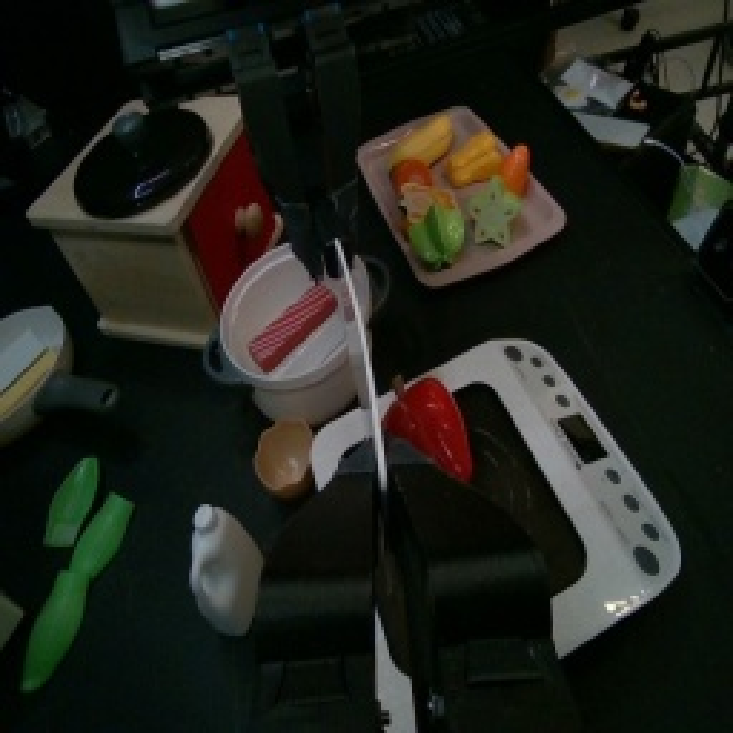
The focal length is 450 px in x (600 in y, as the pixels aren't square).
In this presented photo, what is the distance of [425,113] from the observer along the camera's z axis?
0.515 meters

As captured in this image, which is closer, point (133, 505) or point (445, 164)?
point (133, 505)

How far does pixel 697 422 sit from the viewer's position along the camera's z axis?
0.878 ft

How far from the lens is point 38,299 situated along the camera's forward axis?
1.499 ft

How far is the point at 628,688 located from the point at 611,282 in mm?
216

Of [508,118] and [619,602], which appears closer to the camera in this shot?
[619,602]

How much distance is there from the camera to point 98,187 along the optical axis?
1.026 ft

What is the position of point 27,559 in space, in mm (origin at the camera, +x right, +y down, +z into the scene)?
(-228, 96, 299)

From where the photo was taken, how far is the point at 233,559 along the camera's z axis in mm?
230

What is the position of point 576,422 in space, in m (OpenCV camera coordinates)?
(0.119, 0.022, 0.253)

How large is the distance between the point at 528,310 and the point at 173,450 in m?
0.273

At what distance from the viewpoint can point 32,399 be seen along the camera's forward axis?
1.132 feet

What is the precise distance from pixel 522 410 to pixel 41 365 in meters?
0.369

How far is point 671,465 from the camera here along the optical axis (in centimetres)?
25.7

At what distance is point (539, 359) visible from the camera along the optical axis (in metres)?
0.280

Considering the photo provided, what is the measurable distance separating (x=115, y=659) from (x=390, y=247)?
11.86 inches

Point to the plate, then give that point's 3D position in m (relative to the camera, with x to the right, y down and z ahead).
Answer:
[536,224], at (0.142, -0.091, 0.374)

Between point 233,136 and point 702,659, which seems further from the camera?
point 233,136
